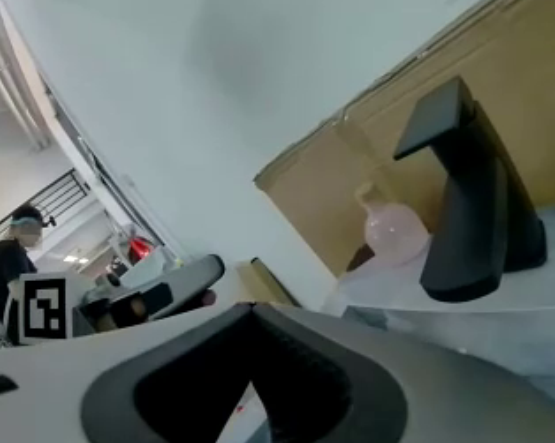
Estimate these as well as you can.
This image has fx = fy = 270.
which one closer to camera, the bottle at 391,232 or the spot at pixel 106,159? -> bottle at 391,232
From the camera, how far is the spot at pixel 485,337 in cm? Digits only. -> 22.0
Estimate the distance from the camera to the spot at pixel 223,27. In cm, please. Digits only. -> 37.2
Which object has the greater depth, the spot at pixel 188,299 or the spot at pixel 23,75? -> spot at pixel 23,75
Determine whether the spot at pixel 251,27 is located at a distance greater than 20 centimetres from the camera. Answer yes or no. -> yes
